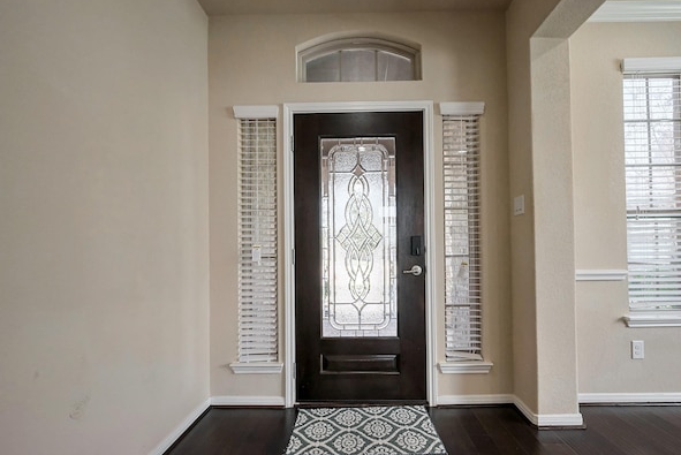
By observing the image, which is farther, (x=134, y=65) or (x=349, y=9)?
(x=349, y=9)

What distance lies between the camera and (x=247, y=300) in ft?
8.72

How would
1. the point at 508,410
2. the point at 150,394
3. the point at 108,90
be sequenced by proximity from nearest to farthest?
the point at 108,90
the point at 150,394
the point at 508,410

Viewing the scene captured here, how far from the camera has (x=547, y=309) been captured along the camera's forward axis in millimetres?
2222

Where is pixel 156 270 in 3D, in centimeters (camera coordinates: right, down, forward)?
(-97, 22, 197)

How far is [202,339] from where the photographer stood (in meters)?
2.53

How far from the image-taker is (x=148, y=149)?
6.27 feet

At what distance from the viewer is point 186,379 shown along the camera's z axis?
2304mm

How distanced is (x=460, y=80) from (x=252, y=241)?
74.2 inches

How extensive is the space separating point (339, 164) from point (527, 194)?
4.17 feet

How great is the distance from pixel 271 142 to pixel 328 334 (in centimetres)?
144

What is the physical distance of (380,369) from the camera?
2.61m

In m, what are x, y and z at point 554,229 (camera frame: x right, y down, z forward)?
(1.32, 0.01, 2.23)

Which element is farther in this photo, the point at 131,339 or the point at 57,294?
the point at 131,339

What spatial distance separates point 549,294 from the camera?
7.30 ft

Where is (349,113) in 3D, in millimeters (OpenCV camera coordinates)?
(68, -820, 2633)

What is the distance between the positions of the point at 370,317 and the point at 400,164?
112cm

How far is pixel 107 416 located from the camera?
1612 millimetres

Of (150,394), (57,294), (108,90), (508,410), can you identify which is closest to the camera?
(57,294)

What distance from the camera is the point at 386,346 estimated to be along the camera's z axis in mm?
2601

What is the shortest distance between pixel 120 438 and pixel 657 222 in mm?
3494

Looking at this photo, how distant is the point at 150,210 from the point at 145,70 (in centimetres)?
71

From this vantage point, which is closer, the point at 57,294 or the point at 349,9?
the point at 57,294
